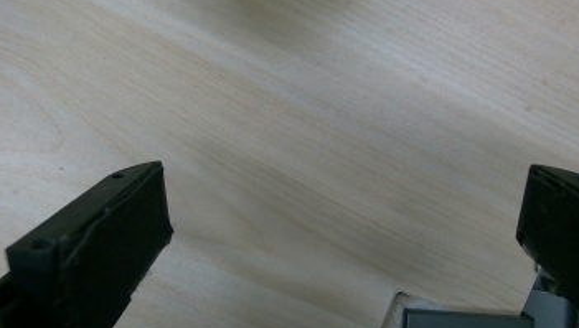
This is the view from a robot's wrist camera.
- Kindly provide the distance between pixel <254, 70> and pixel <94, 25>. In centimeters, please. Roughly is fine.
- 6 centimeters
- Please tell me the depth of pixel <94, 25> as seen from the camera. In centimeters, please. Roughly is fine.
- 13 centimeters
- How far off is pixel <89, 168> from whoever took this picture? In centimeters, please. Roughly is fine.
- 13 centimeters
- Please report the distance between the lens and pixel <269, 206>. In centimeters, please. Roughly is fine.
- 12 centimeters
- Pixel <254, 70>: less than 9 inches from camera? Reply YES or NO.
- YES
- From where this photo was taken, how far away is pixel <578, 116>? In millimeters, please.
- 122 millimeters
